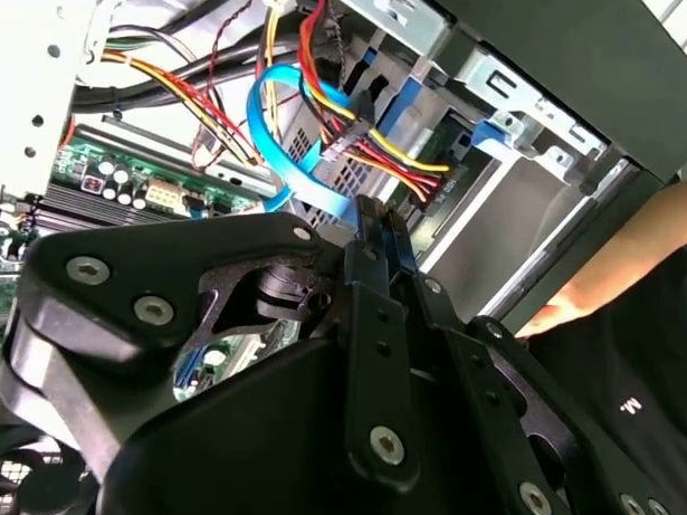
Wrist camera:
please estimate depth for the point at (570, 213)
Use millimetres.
Around 199 millimetres.
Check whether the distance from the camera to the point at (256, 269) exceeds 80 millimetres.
Yes.
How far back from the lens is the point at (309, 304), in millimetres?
Approximately 116 millimetres.
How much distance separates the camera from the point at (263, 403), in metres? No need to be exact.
Close to 0.07 metres.
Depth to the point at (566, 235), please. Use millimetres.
It's roughly 205 millimetres from the lens.
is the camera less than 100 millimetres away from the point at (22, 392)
Yes.
